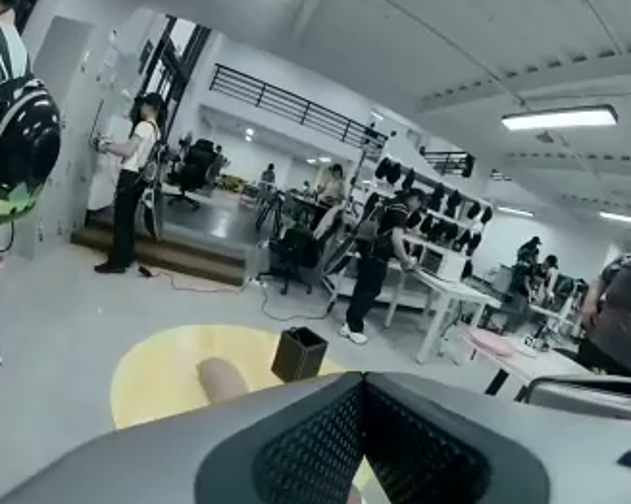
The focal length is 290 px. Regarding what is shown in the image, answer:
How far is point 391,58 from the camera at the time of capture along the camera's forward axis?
2.78 meters

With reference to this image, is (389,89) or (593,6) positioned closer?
(593,6)

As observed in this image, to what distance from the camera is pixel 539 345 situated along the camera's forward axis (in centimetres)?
131.1

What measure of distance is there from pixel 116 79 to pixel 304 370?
10.265 ft

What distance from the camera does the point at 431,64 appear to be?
100.36 inches

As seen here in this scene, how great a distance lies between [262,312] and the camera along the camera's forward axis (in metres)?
2.71

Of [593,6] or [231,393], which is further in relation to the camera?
[593,6]

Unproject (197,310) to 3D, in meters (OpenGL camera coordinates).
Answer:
(-0.966, -0.480, -2.346)

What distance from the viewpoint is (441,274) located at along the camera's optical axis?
8.691ft

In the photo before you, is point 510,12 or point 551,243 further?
point 551,243

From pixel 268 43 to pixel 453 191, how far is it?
9.775ft

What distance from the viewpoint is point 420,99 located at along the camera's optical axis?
349.9cm

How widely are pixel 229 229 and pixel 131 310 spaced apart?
2.29 metres

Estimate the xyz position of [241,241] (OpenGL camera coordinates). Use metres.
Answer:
(-0.966, 0.131, -3.809)

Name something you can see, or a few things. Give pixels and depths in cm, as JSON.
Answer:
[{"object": "yellow tabletop", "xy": [151, 389], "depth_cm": 54.5}, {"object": "box", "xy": [301, 352], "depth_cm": 69.5}, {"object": "case", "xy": [220, 376], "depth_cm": 59.6}]

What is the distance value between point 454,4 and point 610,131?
224.4cm

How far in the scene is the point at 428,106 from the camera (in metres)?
3.34

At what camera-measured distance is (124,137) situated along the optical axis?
2.99m
